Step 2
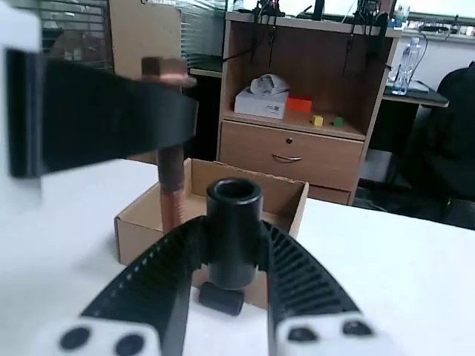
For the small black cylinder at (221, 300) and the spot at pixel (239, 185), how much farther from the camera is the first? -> 17.5 cm
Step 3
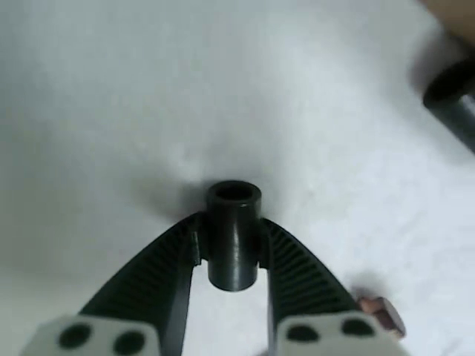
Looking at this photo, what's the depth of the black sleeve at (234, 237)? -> 12.5 cm
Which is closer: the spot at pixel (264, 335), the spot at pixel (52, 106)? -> the spot at pixel (52, 106)
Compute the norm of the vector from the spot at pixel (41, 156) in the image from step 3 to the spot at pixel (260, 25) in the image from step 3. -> 11.0 cm
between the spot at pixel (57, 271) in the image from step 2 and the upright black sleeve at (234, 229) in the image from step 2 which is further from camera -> the spot at pixel (57, 271) in the image from step 2
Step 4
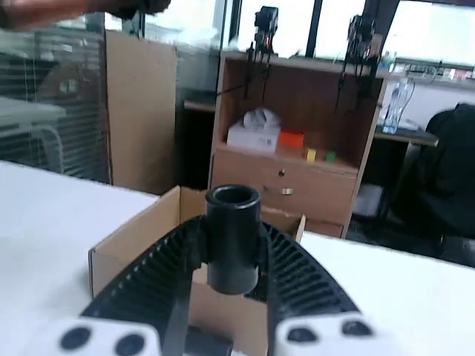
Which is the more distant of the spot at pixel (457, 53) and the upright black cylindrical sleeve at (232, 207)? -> the spot at pixel (457, 53)
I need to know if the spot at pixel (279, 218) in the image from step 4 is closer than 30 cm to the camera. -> no
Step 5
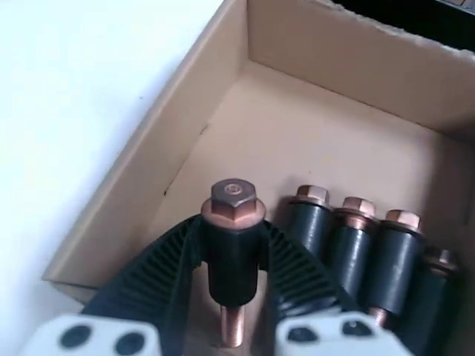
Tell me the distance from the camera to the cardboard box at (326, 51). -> 18.1 cm
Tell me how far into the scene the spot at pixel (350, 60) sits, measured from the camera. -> 17.9 cm
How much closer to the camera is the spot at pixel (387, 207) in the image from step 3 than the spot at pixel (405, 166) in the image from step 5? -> 3.0 cm
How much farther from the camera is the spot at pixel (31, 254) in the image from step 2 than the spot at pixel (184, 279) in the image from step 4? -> 25.8 cm
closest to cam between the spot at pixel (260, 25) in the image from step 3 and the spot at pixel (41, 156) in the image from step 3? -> the spot at pixel (260, 25) in the image from step 3
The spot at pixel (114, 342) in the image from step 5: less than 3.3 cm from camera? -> no
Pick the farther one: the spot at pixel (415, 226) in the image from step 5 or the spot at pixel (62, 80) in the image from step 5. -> the spot at pixel (62, 80) in the image from step 5
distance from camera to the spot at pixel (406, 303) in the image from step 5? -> 14.5 cm
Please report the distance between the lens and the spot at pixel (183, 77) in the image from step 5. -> 15.3 cm
